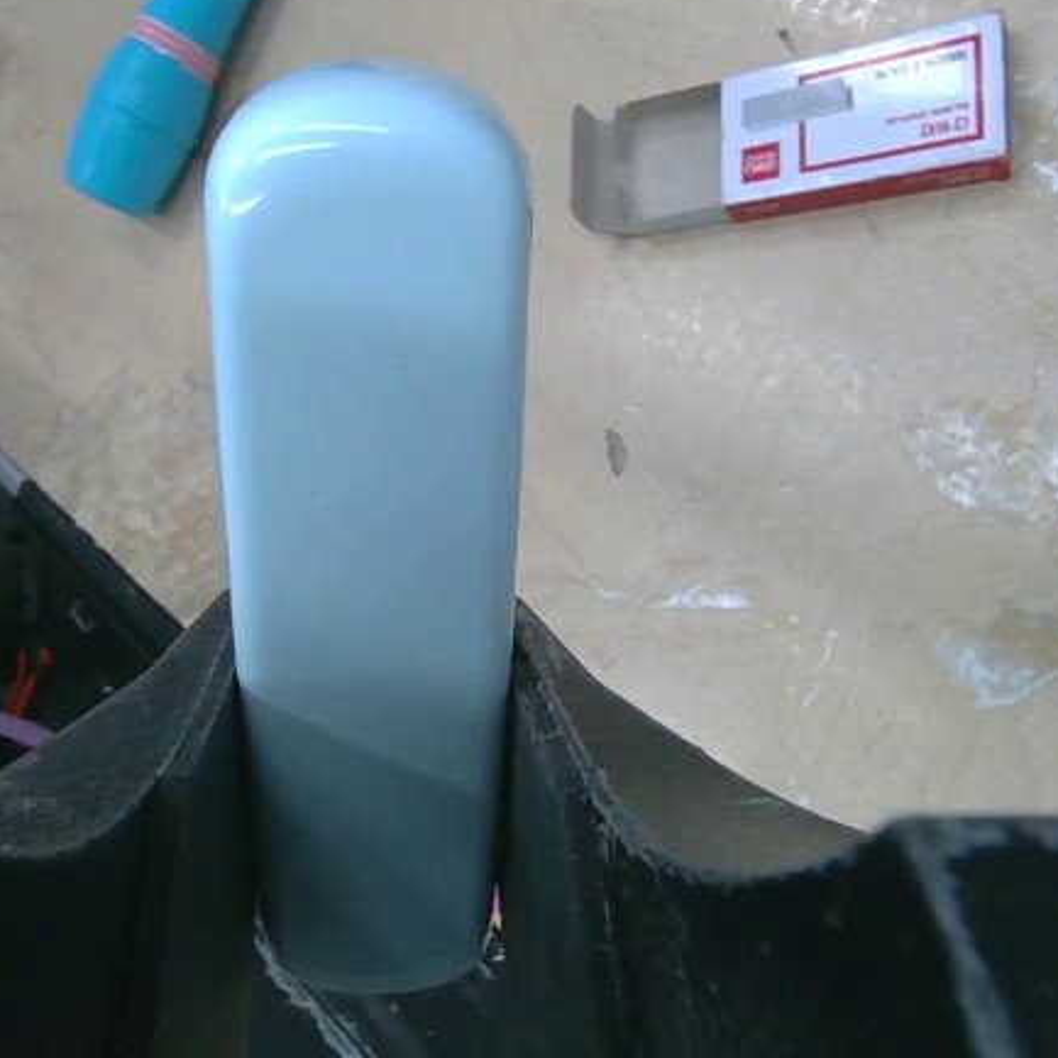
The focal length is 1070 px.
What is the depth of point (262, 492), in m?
0.094
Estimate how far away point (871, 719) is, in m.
0.264
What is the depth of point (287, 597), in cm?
9.8
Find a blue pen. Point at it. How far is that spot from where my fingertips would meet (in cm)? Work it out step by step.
Where the fingertips would meet: at (375, 674), depth ~ 14.8 cm
Blue pen: at (150, 94), depth ~ 39.8 cm
Forward = object depth - fingertip depth = 39.8 - 14.8 = 25.0 cm
Right of the fingertips ~ -8.8 cm
Down from the fingertips ~ -17.4 cm
Distance = sqrt(forward**2 + right**2 + down**2) = sqrt(25.0**2 + (-8.8)**2 + (-17.4)**2) = 31.7 cm
